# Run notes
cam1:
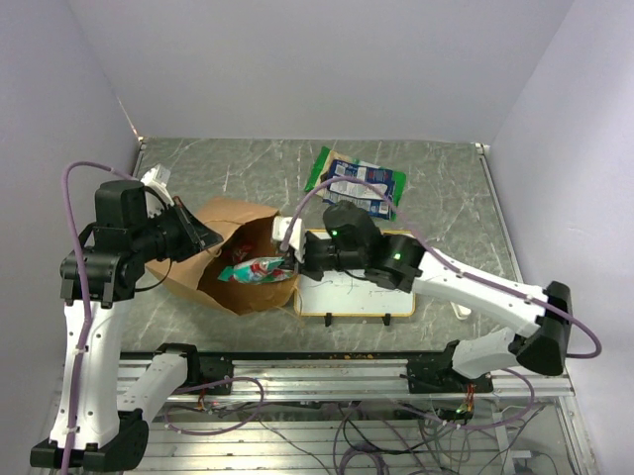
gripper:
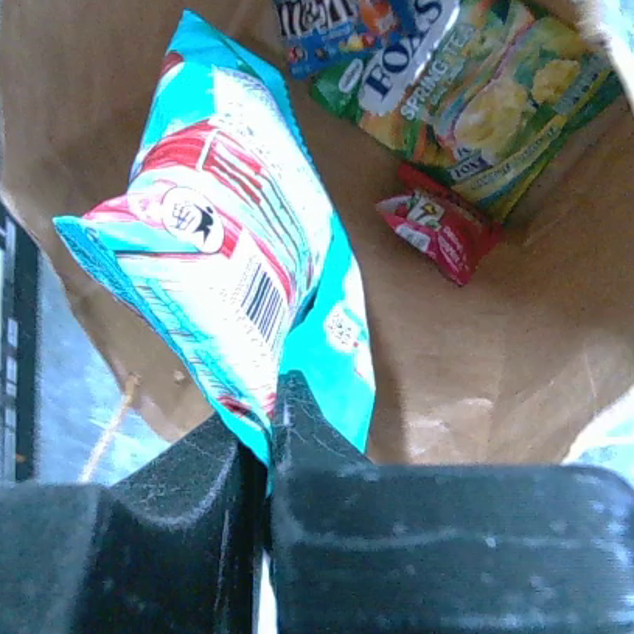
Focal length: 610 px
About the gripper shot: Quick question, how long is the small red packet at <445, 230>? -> about 7.9 cm
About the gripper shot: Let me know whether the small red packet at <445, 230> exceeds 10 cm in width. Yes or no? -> no
